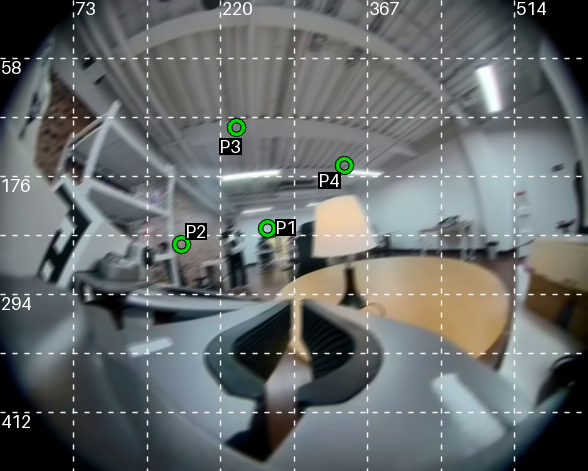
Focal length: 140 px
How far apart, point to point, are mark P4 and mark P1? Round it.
3.4 m
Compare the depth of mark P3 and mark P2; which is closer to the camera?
Mark P3
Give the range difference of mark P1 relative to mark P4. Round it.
1.2 m
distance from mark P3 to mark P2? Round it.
2.2 m
